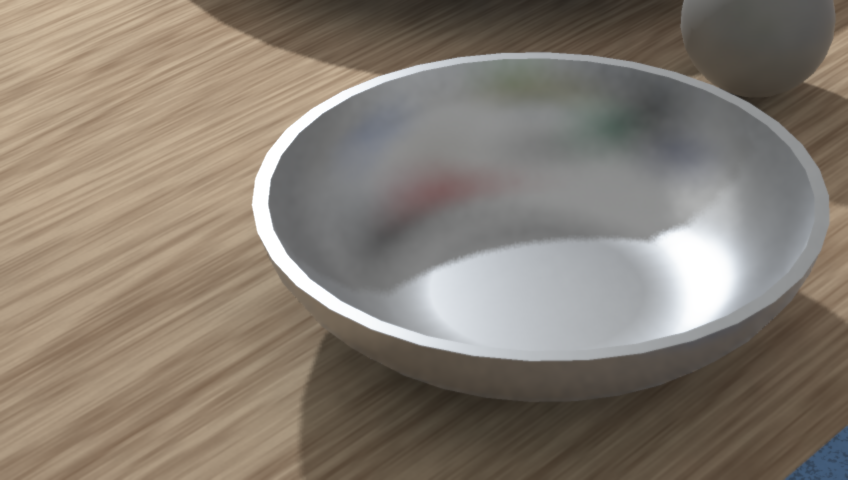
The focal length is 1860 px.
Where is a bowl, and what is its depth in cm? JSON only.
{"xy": [541, 223], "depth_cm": 42.3}
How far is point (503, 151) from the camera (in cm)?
43.6
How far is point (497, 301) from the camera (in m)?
0.40
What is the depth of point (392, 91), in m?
0.43
